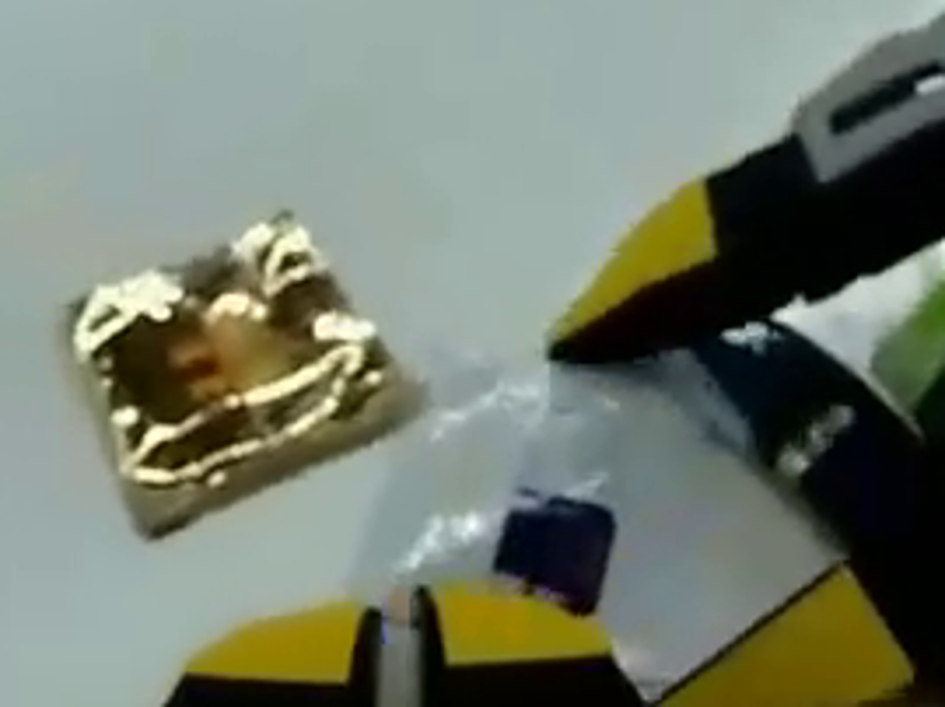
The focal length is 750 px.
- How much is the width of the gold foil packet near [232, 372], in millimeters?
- 62 mm
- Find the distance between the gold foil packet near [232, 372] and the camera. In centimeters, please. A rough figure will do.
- 16 cm
